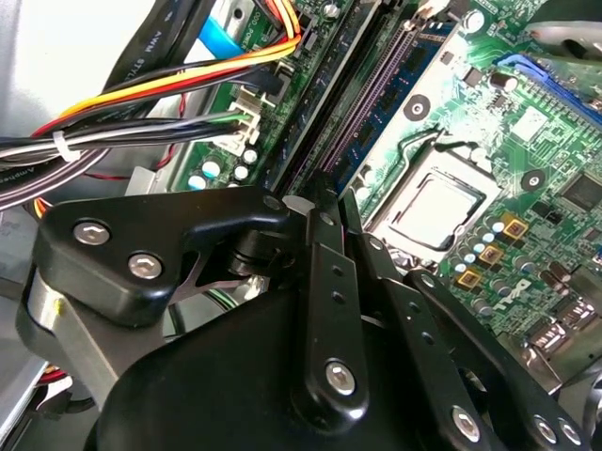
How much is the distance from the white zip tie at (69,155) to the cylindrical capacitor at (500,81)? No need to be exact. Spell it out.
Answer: One hundred sixty-three millimetres.
